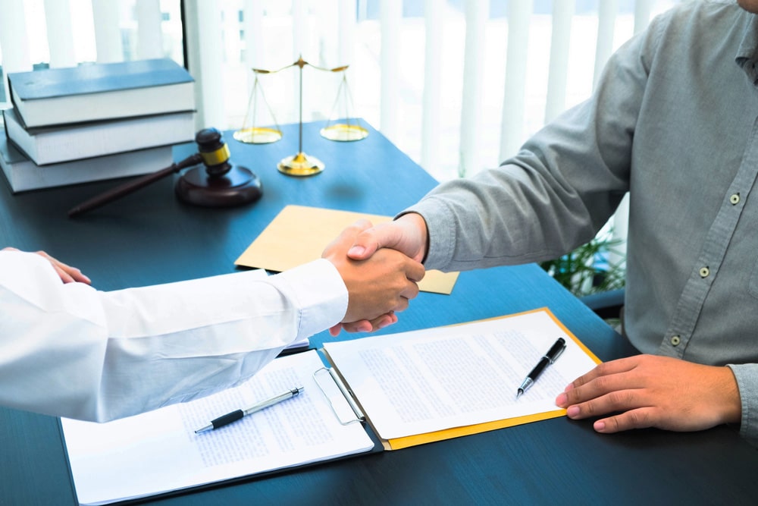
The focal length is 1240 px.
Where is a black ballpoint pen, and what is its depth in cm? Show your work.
Position in the image: (248, 410)
Edge pixels: (195, 432), (302, 388)
Apparent size = √((302 − 195)² + (432 − 388)²) = 116 px
Actual size ≈ 12.6 cm
Distance = focal length × actual size ÷ apparent size = 1240 × 12.6 ÷ 116 = 134.7 cm
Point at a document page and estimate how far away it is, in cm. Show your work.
Position in the image: (458, 373)
Edge pixels: (347, 385), (593, 357)
Apparent size = √((593 − 347)² + (385 − 357)²) = 248 px
Actual size ≈ 28.7 cm
Distance = focal length × actual size ÷ apparent size = 1240 × 28.7 ÷ 248 = 143.5 cm
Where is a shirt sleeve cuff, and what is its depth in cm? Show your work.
Position in the image: (314, 295)
Edge pixels: (301, 265), (329, 327)
Apparent size = √((329 − 301)² + (327 − 265)²) = 68 px
Actual size ≈ 7.8 cm
Distance = focal length × actual size ÷ apparent size = 1240 × 7.8 ÷ 68 = 142.2 cm
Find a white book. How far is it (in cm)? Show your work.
Position in the image: (101, 92)
Edge pixels: (10, 98), (192, 84)
Apparent size = √((192 − 10)² + (98 − 84)²) = 183 px
Actual size ≈ 27.3 cm
Distance = focal length × actual size ÷ apparent size = 1240 × 27.3 ÷ 183 = 185.0 cm
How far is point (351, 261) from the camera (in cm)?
152.3
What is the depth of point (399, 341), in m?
1.50
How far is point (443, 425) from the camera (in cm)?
135.1
